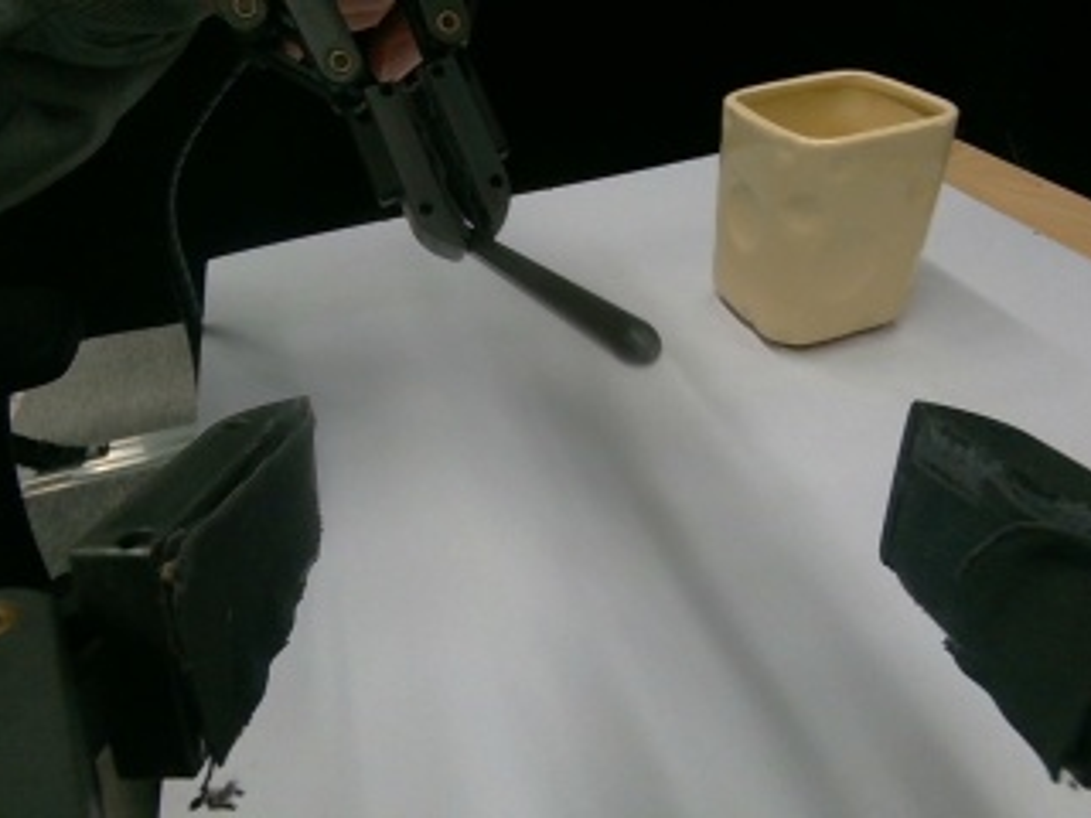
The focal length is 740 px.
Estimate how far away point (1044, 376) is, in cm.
34.5
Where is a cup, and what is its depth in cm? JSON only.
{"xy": [837, 175], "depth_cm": 31.1}
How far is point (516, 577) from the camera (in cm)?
28.8
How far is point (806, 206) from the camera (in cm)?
32.2
